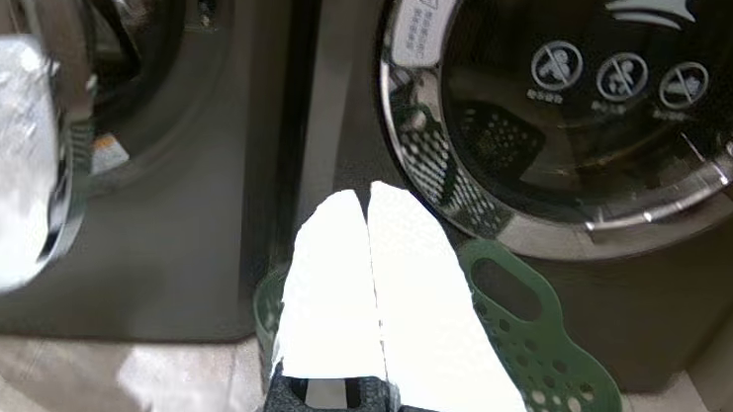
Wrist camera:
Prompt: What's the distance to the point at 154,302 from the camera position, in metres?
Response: The camera is 0.973 m from the point at 154,302.

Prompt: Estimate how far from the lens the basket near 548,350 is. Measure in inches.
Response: 31.2 in or so.

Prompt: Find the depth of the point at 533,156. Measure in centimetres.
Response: Approximately 81.2 cm.

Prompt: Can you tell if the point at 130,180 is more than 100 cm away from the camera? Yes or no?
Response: No

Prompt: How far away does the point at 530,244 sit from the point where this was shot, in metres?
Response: About 0.876 m.

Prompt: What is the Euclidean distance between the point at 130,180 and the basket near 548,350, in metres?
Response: My estimate is 0.573 m.

